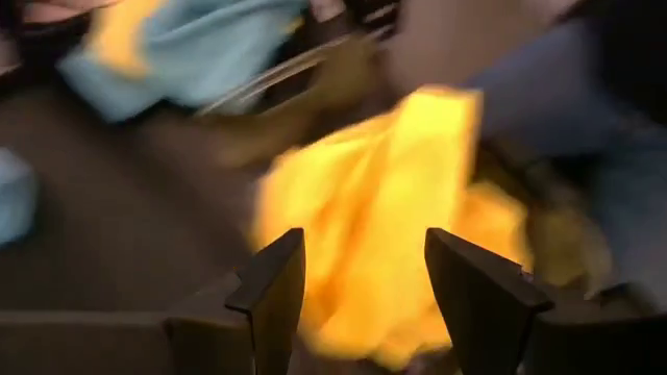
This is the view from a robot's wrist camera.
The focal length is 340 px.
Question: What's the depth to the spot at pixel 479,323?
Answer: Measured from the camera, the spot at pixel 479,323 is 7.5 centimetres away.

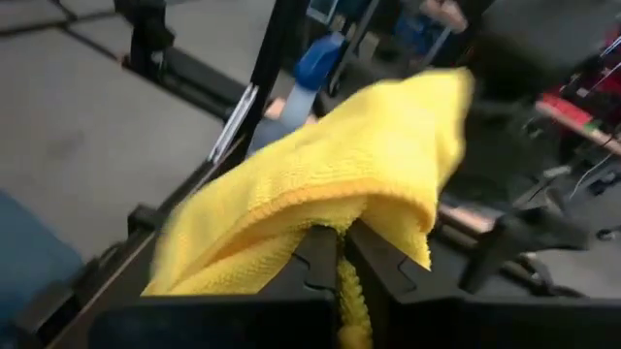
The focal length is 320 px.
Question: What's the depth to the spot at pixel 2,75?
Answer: Measured from the camera, the spot at pixel 2,75 is 139.6 centimetres away.

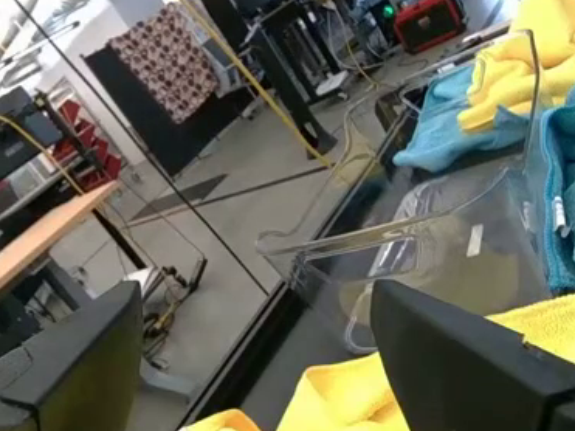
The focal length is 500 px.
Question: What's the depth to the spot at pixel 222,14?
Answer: Measured from the camera, the spot at pixel 222,14 is 359.8 centimetres away.

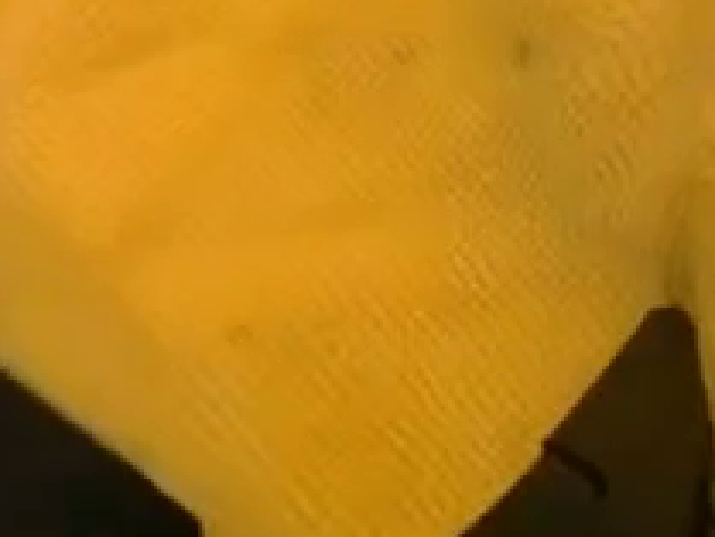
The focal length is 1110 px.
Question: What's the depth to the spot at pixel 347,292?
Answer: Measured from the camera, the spot at pixel 347,292 is 12.1 centimetres away.

